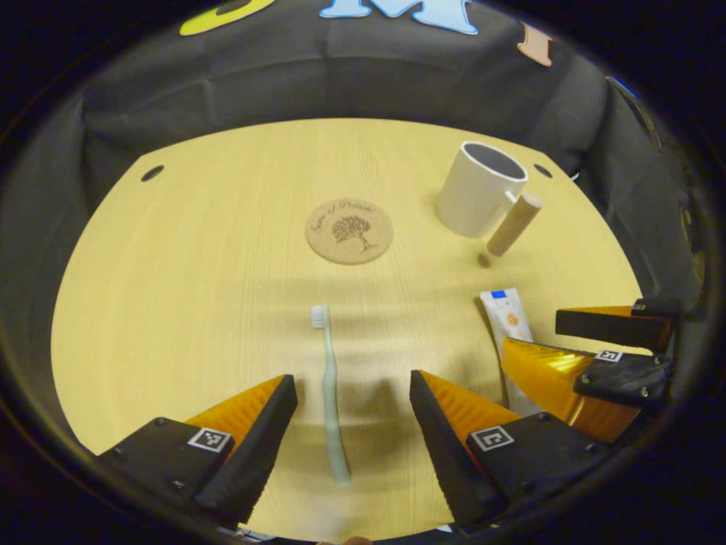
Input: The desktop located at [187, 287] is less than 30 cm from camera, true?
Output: Yes.
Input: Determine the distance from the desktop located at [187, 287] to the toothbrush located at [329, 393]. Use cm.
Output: 19.0
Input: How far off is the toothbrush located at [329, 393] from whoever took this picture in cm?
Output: 17.1
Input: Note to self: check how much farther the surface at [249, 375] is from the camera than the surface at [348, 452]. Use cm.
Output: 2.8
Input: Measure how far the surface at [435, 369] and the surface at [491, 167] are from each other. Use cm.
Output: 27.0
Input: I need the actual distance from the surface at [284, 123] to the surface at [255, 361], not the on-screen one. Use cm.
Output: 53.5
